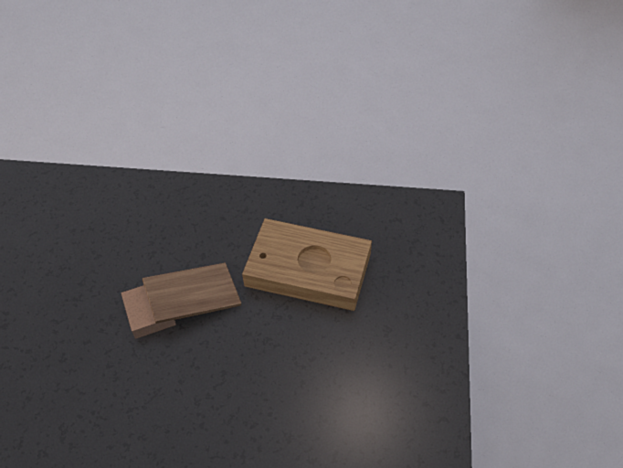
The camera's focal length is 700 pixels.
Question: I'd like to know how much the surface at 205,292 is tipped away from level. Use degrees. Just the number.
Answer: 13

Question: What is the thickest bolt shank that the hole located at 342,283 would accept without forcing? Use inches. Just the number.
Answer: 1

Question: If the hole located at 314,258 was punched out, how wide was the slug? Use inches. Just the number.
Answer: 2

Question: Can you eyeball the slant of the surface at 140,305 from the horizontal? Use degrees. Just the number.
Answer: 0

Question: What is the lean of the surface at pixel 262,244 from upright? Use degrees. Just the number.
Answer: 90

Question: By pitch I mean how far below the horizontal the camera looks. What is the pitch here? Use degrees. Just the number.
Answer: 53

